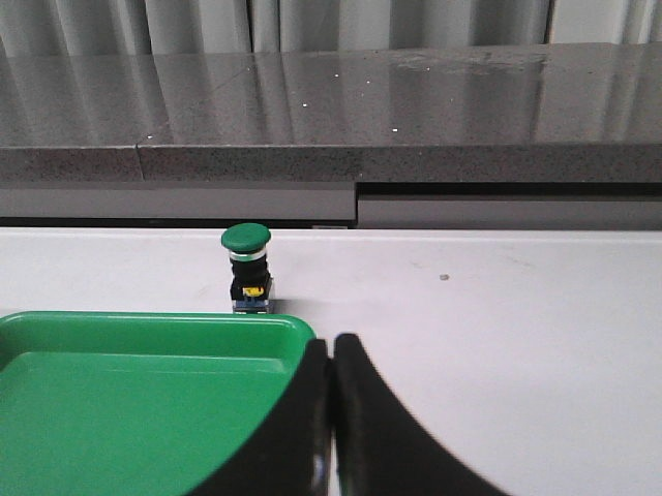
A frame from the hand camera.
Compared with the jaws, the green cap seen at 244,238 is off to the left.
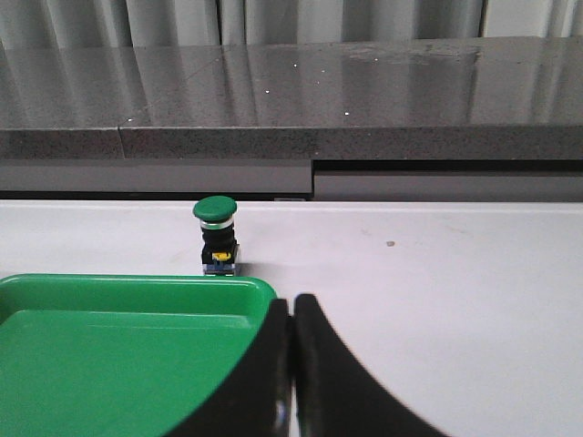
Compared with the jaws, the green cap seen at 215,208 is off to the left.
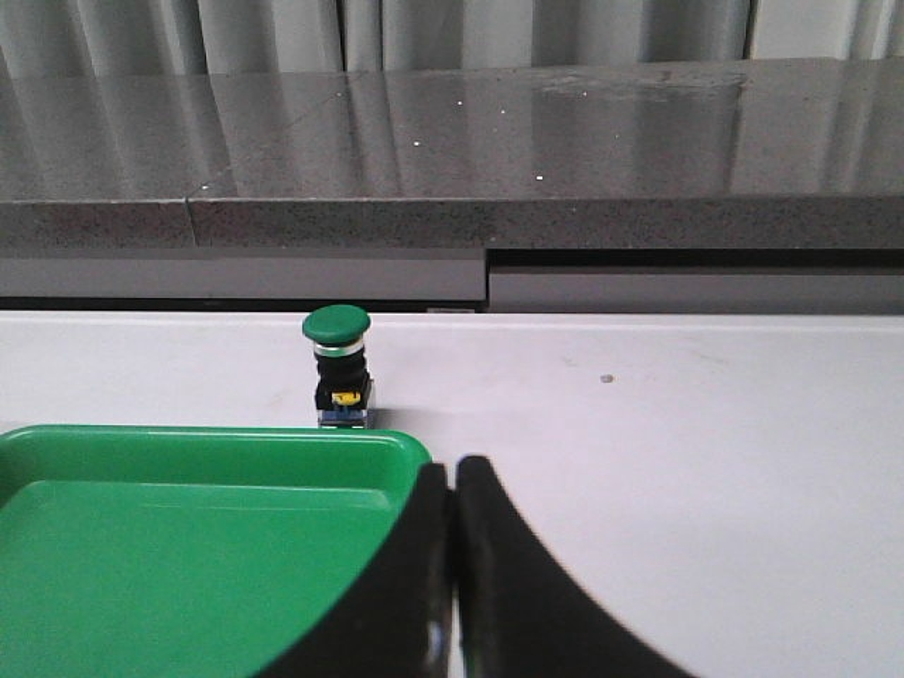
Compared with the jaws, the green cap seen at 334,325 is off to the left.
